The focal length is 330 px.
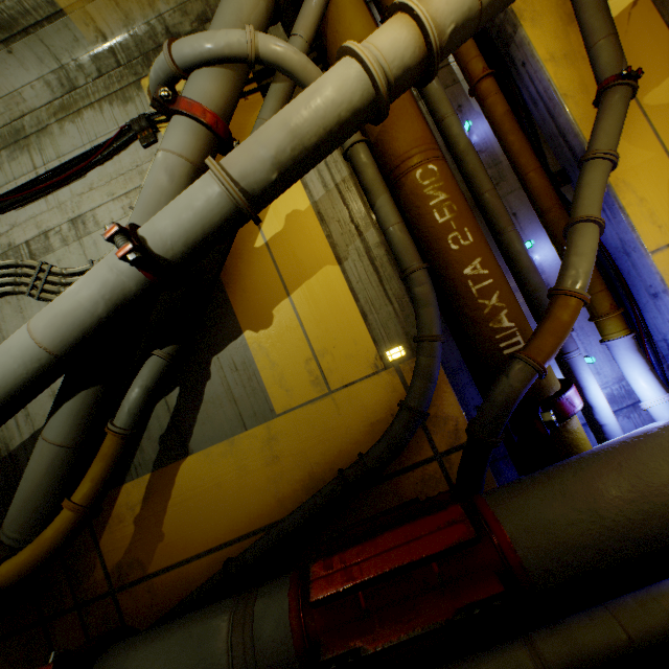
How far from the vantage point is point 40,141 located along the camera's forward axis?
14.0 ft

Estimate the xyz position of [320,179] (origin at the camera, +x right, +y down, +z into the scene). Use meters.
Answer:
(-0.16, -1.80, 3.88)

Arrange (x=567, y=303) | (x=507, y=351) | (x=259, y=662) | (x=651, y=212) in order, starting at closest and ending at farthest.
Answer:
(x=259, y=662) → (x=567, y=303) → (x=507, y=351) → (x=651, y=212)

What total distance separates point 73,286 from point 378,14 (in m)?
4.72

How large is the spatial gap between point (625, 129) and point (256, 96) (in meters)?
4.14

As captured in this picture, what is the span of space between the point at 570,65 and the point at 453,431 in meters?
4.23

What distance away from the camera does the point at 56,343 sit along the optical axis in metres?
2.76

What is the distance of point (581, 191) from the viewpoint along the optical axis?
3258 mm

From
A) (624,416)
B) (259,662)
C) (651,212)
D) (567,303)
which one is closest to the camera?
(259,662)

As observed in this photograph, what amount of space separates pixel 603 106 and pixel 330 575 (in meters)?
4.93

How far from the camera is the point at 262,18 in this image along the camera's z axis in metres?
3.48

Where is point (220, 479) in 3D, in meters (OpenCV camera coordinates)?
(-1.28, 1.62, 3.73)

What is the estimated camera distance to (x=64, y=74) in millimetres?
4219

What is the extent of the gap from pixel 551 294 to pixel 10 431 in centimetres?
611

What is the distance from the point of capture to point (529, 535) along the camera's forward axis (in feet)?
7.48

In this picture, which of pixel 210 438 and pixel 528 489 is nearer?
pixel 528 489

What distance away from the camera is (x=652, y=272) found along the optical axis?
3.51m

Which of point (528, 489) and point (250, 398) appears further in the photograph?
point (250, 398)

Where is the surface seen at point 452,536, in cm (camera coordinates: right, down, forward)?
(83, 143, 237)

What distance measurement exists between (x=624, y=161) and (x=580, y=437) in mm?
2958

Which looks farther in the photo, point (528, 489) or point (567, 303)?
point (567, 303)

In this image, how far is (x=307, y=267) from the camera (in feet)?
12.5

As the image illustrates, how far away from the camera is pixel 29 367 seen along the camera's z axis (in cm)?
277
